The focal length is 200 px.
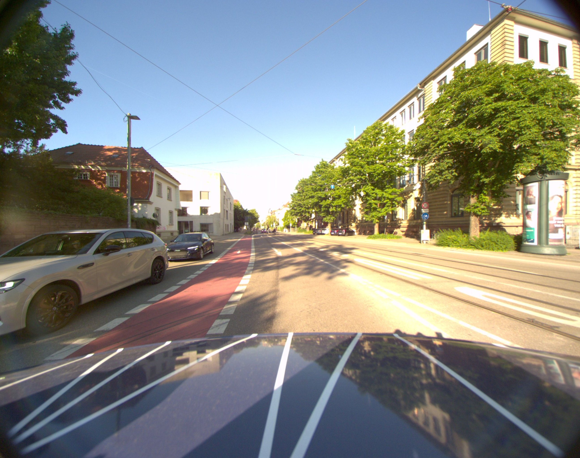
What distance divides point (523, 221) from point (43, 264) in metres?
19.7

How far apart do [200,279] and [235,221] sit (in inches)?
2871

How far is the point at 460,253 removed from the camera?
12909mm

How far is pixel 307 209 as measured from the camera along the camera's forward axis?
172ft

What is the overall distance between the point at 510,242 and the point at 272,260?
14.4 metres

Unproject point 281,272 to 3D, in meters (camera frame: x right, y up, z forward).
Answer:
(-0.37, -1.59, 7.78)

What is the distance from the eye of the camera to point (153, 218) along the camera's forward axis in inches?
842

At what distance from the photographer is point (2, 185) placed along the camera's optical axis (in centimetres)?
1126

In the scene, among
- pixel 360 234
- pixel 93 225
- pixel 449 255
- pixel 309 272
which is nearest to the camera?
pixel 309 272

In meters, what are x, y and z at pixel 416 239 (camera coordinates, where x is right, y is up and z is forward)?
(15.18, -0.96, 24.56)

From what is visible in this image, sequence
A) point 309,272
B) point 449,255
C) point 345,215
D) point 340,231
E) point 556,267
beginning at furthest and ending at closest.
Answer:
point 345,215, point 340,231, point 449,255, point 556,267, point 309,272

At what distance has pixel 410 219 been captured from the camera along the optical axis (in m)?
27.8

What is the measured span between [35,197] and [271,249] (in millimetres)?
13936

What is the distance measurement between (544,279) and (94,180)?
1245 inches

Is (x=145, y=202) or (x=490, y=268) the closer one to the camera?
(x=490, y=268)

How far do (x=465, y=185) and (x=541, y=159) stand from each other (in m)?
5.05

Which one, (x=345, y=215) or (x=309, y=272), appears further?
(x=345, y=215)

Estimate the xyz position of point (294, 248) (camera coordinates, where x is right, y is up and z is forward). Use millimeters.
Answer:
(293, -1380, 15972)

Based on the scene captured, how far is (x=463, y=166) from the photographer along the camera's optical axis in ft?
48.8

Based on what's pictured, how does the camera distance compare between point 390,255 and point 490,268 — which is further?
point 390,255

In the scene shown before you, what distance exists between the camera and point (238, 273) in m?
7.92

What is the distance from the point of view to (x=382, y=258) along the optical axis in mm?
10527

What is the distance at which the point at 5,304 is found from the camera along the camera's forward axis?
106 inches
